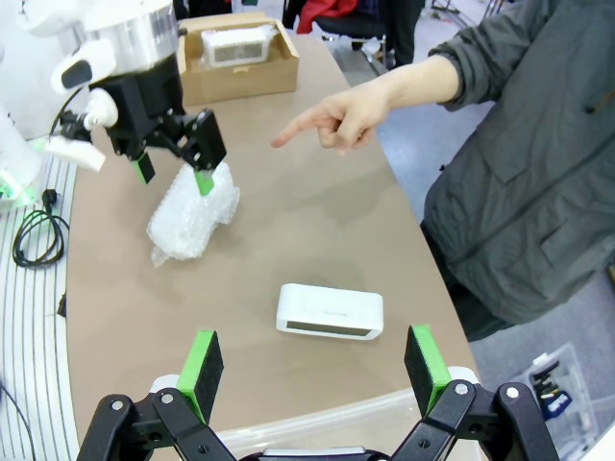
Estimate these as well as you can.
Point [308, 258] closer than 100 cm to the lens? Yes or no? Yes.
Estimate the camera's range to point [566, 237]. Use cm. 42.7
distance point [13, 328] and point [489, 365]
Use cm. 171.7
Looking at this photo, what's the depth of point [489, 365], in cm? 137.3
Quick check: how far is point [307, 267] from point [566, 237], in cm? 40.4
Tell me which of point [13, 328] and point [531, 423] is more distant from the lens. point [13, 328]
